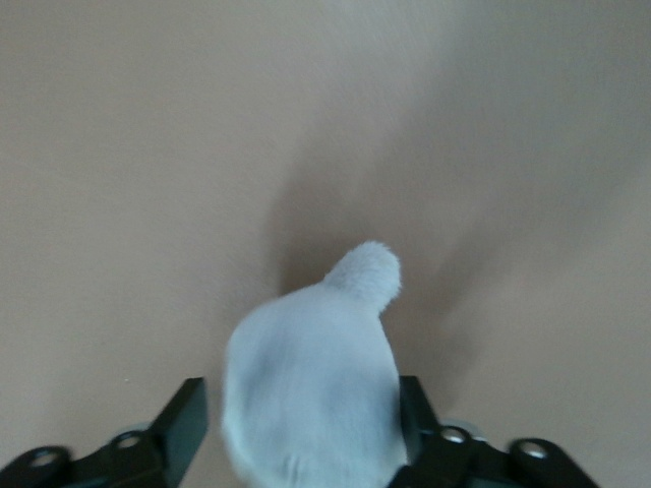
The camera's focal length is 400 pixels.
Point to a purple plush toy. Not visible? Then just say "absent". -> absent
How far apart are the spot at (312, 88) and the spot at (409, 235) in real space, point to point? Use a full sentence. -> The 3D distance between the spot at (312, 88) and the spot at (409, 235) comes to 3.2 inches.
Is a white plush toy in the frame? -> Yes
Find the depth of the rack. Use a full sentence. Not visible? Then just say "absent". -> absent
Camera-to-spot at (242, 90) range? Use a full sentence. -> From where the picture was taken, the spot at (242, 90) is about 7.2 inches away.
